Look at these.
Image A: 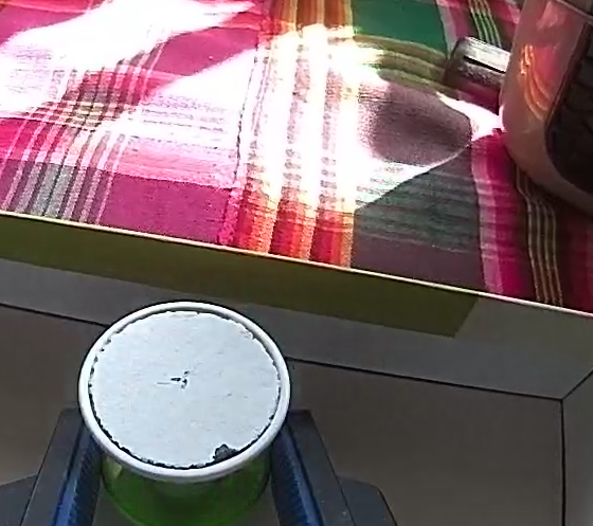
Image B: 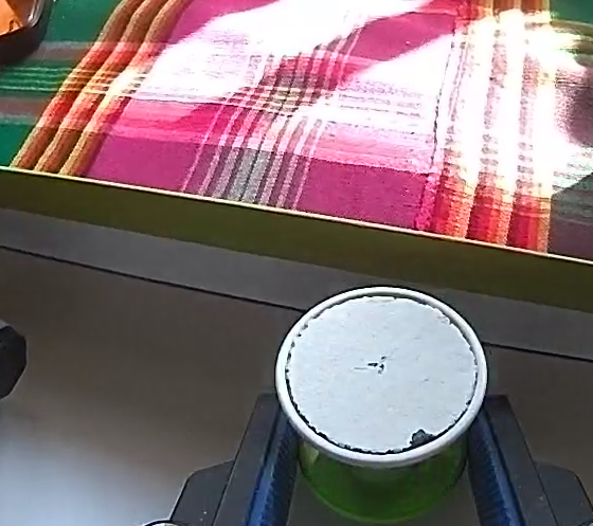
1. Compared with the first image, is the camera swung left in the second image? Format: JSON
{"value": "yes"}
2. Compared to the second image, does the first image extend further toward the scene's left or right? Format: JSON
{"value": "right"}
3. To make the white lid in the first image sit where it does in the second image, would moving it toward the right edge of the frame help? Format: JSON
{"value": "yes"}
